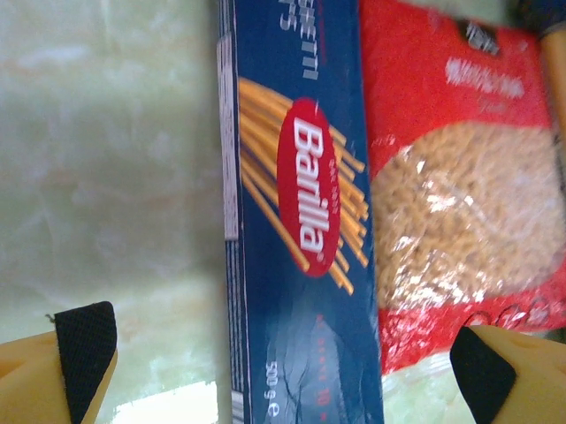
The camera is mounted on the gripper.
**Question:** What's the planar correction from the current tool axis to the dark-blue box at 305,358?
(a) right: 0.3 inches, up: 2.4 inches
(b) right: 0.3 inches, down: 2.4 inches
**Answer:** (b)

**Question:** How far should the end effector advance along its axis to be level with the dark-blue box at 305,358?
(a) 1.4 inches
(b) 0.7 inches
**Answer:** (a)

